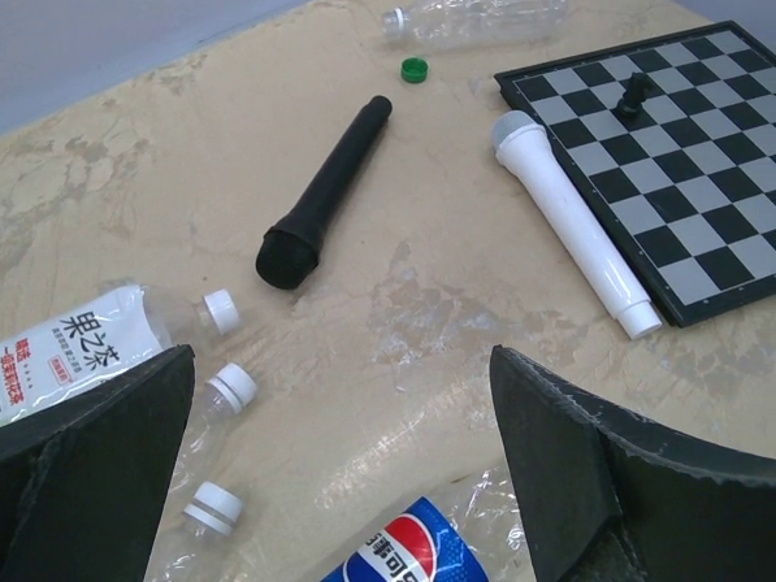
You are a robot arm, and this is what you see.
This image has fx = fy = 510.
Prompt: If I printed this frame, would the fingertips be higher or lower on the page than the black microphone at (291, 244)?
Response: lower

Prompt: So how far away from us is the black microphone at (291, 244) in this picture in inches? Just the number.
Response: 15.6

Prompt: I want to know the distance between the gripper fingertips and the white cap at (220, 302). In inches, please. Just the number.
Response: 9.1

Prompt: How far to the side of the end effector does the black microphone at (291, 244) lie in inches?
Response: left 2.0

